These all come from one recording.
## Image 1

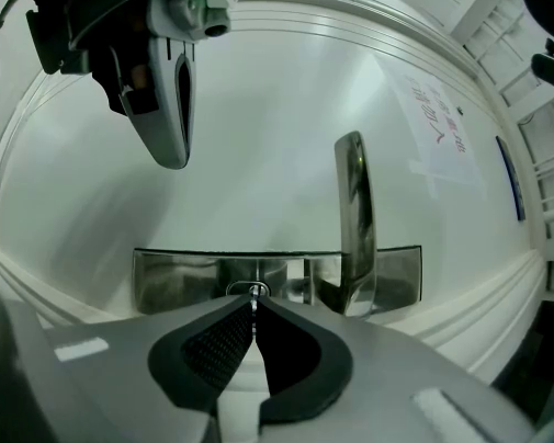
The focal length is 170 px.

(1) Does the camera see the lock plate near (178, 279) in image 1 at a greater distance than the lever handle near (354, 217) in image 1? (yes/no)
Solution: Yes.
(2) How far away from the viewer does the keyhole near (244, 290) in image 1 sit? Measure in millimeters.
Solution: 140 mm.
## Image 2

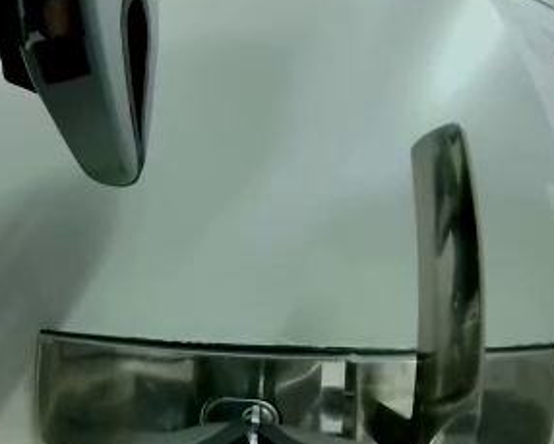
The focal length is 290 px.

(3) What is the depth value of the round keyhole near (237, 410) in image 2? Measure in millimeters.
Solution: 119 mm.
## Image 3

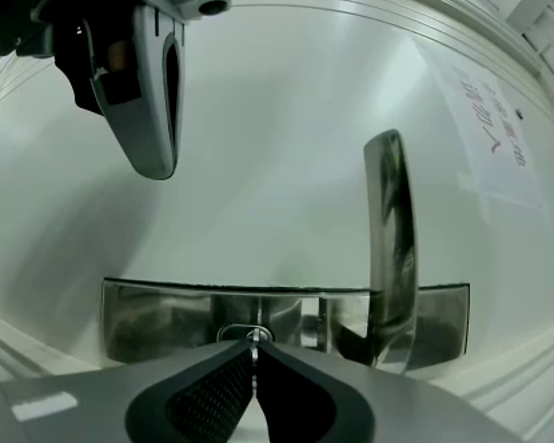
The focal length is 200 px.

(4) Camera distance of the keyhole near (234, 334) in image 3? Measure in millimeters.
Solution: 123 mm.
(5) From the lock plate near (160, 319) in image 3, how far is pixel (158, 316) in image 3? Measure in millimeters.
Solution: 3 mm.
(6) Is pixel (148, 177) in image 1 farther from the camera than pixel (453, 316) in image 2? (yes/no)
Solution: Yes.
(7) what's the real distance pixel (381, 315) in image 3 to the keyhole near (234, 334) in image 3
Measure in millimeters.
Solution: 94 mm.
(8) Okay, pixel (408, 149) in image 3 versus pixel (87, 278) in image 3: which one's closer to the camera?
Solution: Pixel (87, 278) in image 3.
